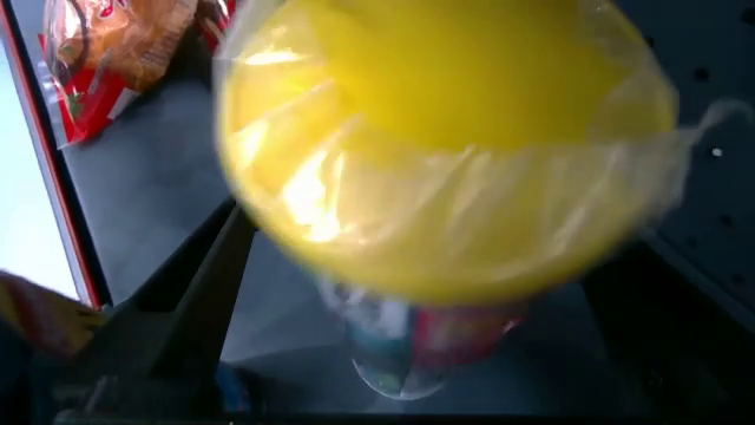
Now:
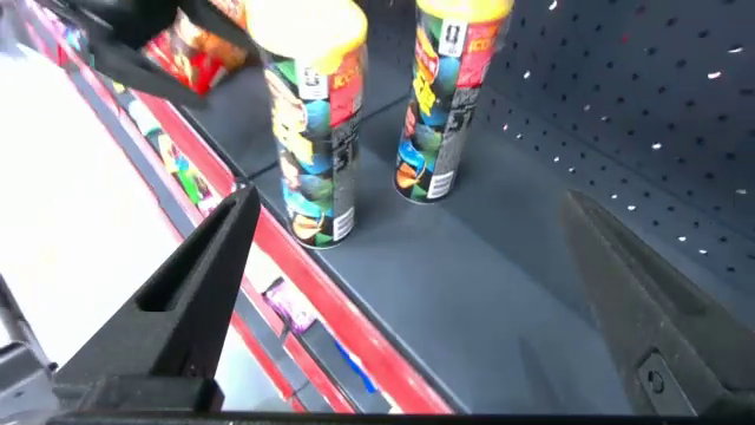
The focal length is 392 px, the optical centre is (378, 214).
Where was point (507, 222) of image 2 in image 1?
out of view
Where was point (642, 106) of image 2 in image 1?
out of view
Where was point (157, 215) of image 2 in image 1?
hidden
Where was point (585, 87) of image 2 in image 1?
out of view
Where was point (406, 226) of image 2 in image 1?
out of view
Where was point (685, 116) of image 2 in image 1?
out of view
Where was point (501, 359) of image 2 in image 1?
out of view
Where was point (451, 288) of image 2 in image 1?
out of view
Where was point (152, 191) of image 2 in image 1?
hidden
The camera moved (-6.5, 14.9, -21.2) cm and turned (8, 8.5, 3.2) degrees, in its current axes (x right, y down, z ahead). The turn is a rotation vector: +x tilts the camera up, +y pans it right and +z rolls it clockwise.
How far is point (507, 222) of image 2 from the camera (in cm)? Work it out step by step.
Match in image 1: out of view, so can't triangulate
Estimated depth ≈ 41.7 cm
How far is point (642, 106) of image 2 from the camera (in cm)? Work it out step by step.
Match in image 1: out of view, so can't triangulate
Estimated depth ≈ 37.1 cm
